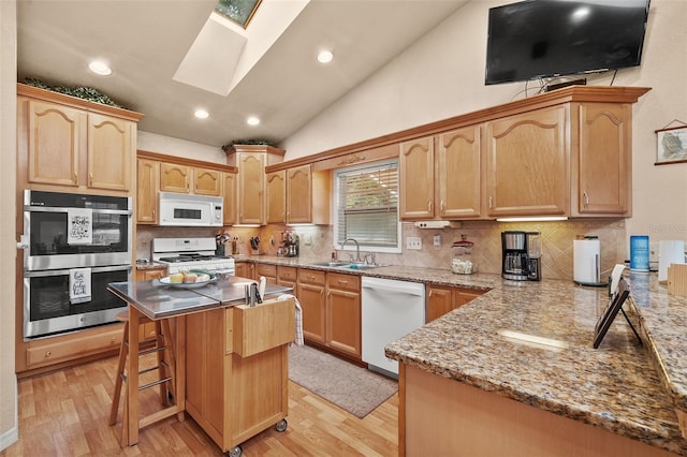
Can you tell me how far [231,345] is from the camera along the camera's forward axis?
1667 millimetres

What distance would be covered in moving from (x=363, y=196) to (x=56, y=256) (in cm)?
304

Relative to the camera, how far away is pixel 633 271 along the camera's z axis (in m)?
1.91

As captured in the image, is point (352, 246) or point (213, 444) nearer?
point (213, 444)

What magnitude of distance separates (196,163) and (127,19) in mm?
1790

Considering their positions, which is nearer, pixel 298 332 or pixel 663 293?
pixel 663 293

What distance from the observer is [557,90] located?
6.88ft

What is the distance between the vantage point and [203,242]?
436 cm

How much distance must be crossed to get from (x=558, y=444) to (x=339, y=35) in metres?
3.41

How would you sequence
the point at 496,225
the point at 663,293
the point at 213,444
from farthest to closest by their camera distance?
1. the point at 496,225
2. the point at 213,444
3. the point at 663,293

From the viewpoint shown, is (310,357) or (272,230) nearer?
(310,357)

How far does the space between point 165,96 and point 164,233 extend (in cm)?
173

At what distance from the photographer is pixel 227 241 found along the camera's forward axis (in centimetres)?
465

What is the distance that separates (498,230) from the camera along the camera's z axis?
268cm

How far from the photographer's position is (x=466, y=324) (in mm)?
1183

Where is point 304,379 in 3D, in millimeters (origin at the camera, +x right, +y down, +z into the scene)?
(-338, 1301, 2641)

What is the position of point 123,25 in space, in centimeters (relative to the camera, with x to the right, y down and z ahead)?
(-187, -173, 261)

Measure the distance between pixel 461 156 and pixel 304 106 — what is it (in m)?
2.35

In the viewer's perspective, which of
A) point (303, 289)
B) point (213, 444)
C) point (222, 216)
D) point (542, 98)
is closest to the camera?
point (213, 444)

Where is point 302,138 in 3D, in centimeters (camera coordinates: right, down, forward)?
(-60, -131, 446)

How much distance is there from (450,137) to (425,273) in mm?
1197

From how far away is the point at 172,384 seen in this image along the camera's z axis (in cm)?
213

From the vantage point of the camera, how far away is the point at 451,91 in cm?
301
